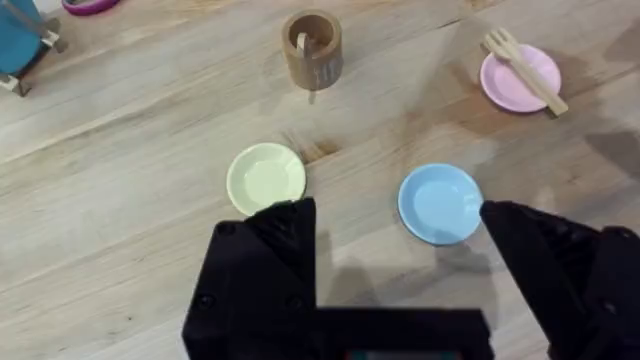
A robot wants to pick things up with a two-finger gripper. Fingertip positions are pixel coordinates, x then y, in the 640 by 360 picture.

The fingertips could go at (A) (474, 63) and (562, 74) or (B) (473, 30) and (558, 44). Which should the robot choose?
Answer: A

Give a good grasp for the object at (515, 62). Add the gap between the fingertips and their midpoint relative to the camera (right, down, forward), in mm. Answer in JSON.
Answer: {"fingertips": [[472, 75], [561, 81]], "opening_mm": 90, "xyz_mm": [210, -110, 383]}

